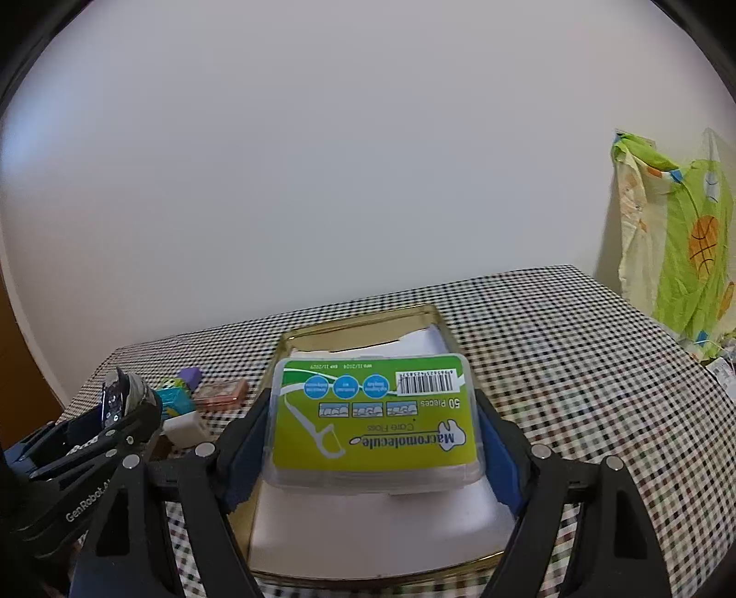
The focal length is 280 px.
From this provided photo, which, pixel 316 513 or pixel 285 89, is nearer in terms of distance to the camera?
pixel 316 513

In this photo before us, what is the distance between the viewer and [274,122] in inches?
14.10

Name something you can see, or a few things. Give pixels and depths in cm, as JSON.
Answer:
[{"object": "floss box", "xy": [373, 414], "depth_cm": 9.6}]

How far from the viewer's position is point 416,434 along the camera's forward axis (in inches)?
3.56

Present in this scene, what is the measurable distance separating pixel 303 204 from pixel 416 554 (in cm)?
46.7

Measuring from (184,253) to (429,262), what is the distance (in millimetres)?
470

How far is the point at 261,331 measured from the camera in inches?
18.55

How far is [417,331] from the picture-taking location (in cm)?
35.7

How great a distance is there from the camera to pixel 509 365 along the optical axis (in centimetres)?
28.5

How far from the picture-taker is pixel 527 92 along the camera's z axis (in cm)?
31.2

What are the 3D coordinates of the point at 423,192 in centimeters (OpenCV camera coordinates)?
(8.8, -19.0, 41.9)

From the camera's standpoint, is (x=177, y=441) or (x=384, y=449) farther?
(x=177, y=441)

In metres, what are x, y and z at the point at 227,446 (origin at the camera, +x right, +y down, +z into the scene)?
(-0.044, 0.042, 0.075)

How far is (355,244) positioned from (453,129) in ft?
0.824

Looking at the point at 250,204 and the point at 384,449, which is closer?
the point at 384,449

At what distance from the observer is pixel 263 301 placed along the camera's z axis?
52.5cm

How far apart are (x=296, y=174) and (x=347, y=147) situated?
9.1 centimetres

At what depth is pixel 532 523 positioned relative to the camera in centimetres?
4.5
